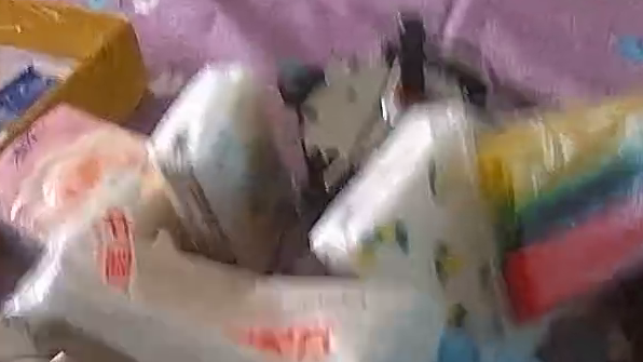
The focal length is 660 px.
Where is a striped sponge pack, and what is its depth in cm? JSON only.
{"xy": [587, 195], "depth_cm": 17.7}
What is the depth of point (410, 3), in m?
0.346
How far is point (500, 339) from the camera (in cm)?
17.4
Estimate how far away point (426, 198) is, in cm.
16.8
